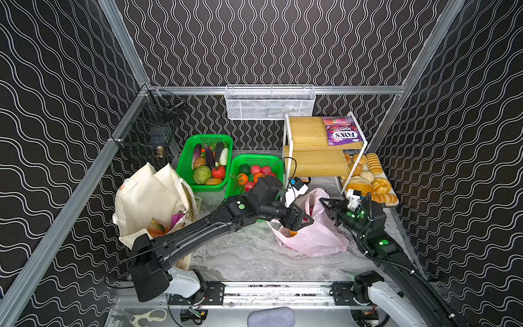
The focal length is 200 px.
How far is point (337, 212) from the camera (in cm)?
67.0
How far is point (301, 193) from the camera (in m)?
0.62
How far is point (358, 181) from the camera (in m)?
1.01
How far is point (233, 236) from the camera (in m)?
0.90
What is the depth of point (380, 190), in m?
1.01
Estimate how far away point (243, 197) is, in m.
0.58
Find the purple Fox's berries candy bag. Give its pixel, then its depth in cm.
(340, 130), 80.2 cm
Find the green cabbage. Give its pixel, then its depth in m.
(201, 173), 1.008 m
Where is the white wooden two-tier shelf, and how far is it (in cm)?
(314, 146), 78.7 cm
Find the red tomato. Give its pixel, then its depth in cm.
(218, 172), 104.8 cm
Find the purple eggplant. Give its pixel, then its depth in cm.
(209, 158), 113.7 cm
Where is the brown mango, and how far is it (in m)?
(210, 181), 1.009 m
